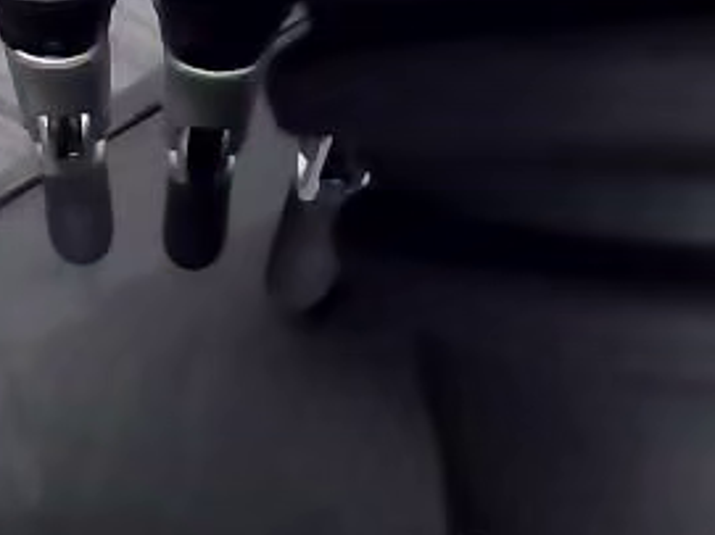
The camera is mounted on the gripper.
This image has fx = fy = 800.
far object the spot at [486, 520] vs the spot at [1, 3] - The spot at [1, 3]
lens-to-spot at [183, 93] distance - 0.13 meters
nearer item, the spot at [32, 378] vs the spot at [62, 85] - The spot at [62, 85]
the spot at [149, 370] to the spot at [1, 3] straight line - 0.12 meters
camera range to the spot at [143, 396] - 0.21 meters
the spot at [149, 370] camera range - 0.21 meters
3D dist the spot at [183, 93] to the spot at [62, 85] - 0.02 meters
